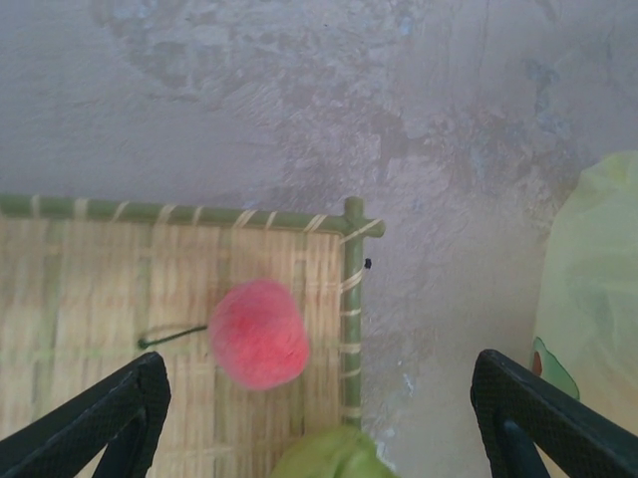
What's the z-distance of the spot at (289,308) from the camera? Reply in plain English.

The camera sees the spot at (289,308) at a depth of 14.8 cm.

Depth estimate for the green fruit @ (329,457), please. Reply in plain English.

From the viewpoint of this photo, the green fruit @ (329,457) is 13.1 cm away.

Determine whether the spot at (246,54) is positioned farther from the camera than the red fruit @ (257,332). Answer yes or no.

Yes.

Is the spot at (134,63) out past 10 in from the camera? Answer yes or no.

No.

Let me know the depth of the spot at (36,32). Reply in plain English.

The range from the camera to the spot at (36,32) is 17.6 cm.

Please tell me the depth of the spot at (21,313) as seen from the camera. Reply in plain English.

The range from the camera to the spot at (21,313) is 15.0 cm.

